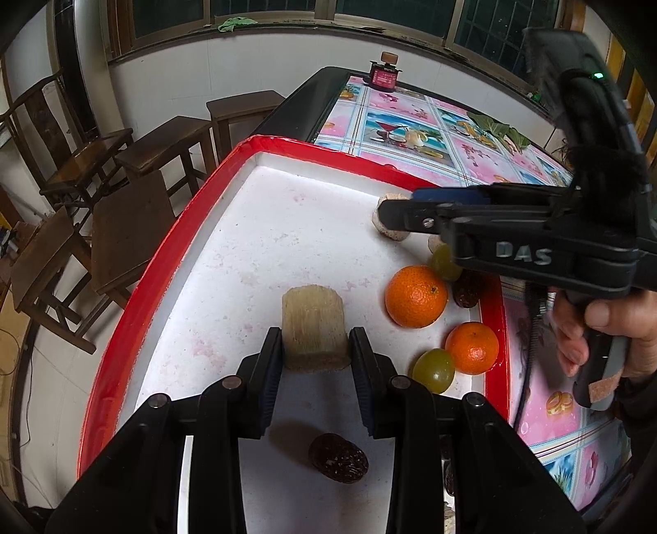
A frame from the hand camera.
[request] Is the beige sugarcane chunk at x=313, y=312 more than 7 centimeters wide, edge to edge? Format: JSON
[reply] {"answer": false}
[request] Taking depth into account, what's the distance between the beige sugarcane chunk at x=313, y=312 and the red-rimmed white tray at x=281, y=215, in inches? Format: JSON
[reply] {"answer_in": 3.5}
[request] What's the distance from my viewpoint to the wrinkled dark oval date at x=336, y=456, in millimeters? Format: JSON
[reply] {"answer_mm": 87}
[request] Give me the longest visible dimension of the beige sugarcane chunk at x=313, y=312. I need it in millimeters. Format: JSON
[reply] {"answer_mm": 41}
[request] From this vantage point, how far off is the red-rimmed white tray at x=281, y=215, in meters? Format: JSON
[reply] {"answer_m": 0.178}
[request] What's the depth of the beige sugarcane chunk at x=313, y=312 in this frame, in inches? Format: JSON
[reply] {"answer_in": 4.5}
